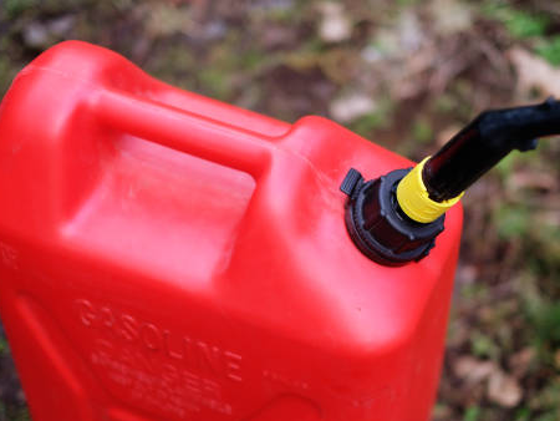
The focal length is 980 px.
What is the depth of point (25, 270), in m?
0.709
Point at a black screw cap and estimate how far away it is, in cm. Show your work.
Pixel: (385, 221)
Edges: (346, 175), (420, 259)
Apparent size = √((420 − 346)² + (259 − 175)²) = 112 px
Actual size ≈ 7.5 cm
Distance from the camera = focal length × actual size / apparent size = 980 × 7.5 / 112 = 65.6 cm
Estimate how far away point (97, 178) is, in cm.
70.1
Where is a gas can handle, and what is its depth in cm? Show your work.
Pixel: (184, 131)
Edges: (90, 100), (269, 160)
Apparent size = √((269 − 90)² + (160 − 100)²) = 189 px
Actual size ≈ 12.8 cm
Distance from the camera = focal length × actual size / apparent size = 980 × 12.8 / 189 = 66.4 cm
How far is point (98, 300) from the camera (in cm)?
70.0
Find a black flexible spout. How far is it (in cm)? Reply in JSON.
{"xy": [507, 140], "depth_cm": 58.9}
